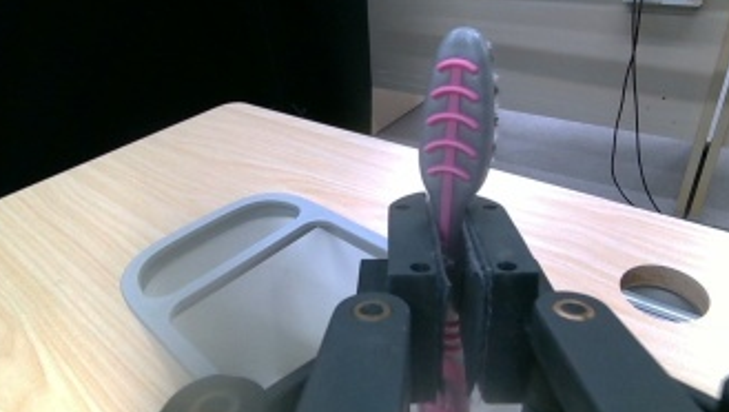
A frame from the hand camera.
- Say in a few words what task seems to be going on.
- Picking up or moving an object
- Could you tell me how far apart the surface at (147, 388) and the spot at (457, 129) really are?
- 0.262 m
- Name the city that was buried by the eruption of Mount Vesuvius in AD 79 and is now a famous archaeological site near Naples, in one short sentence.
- The city was Pompeii.
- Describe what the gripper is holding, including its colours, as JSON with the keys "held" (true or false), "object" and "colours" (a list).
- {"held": true, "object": "slender object with a rounded, ribbed end", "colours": ["grey", "pink"]}
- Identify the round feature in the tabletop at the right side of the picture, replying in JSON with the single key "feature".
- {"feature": "hole"}
